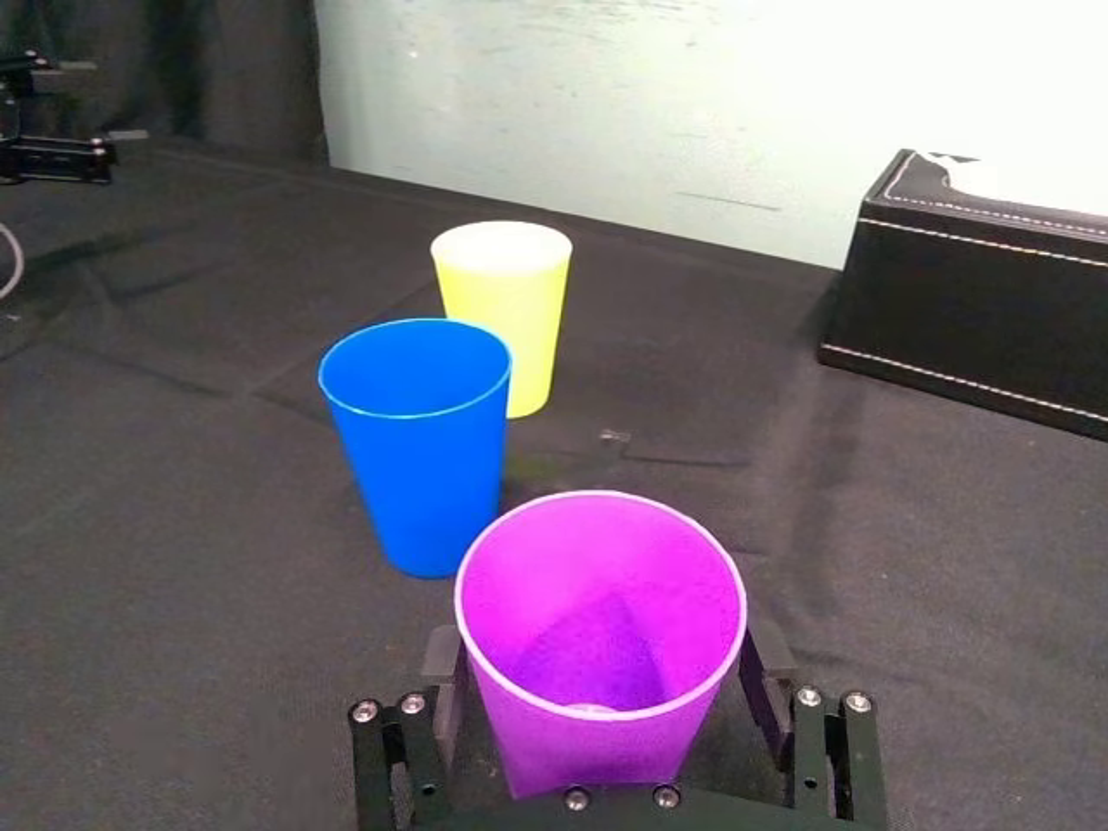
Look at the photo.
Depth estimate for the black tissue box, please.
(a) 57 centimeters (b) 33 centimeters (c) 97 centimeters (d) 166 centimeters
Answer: (b)
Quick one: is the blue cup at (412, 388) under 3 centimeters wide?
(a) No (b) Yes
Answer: (a)
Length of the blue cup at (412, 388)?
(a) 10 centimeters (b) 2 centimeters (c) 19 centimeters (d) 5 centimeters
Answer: (a)
